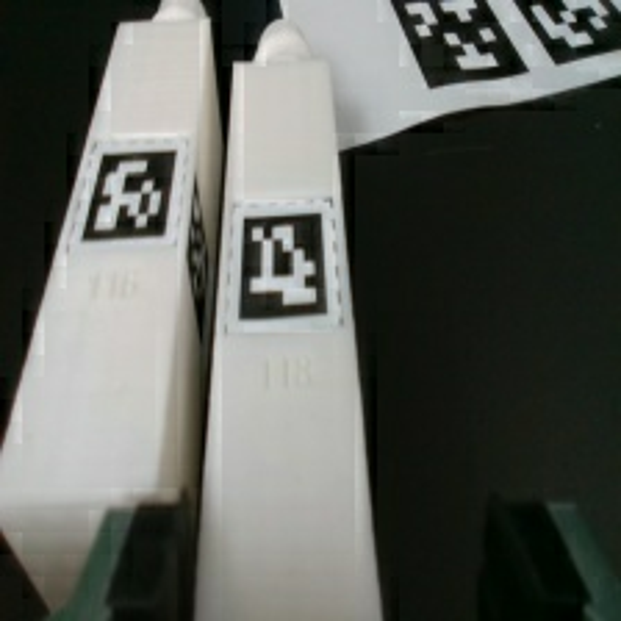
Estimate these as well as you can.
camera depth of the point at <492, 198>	16.0 cm
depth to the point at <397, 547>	10.9 cm
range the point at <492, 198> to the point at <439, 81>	4.4 cm
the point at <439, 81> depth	18.8 cm
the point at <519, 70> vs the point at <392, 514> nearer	the point at <392, 514>
